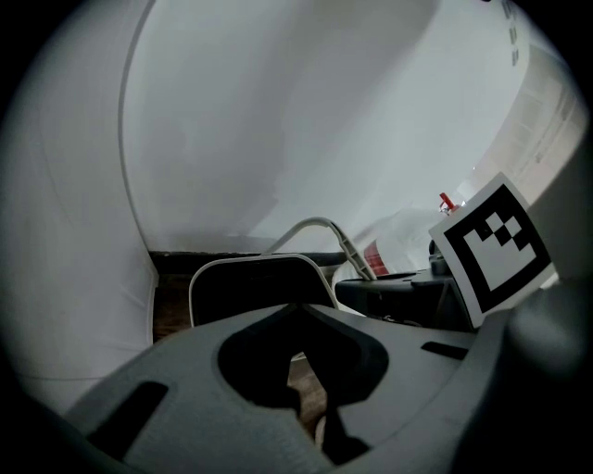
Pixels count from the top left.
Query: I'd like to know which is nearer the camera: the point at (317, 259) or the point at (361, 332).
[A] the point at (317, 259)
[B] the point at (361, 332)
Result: [B] the point at (361, 332)
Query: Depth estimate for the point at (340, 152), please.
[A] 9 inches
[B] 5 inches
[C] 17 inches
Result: [A] 9 inches
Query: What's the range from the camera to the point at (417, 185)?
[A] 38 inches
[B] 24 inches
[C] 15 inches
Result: [C] 15 inches
